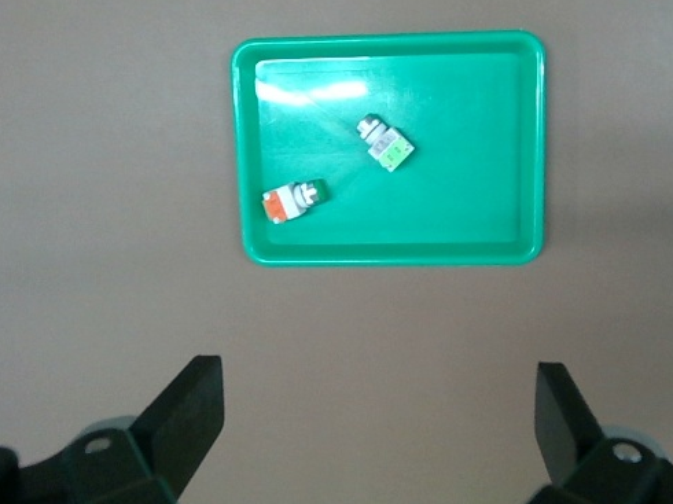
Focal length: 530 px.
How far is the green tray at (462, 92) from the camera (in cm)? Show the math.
Actual span ≈ 33.5 cm
Opposite edges: (237, 156), (542, 146)
Apparent span = √((542 − 237)² + (156 − 146)²) = 305 px
Distance = focal length × actual span / apparent span = 530 × 33.5 / 305 = 58.2 cm
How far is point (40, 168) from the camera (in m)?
0.622
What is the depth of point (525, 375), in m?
0.638
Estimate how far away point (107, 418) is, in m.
0.670
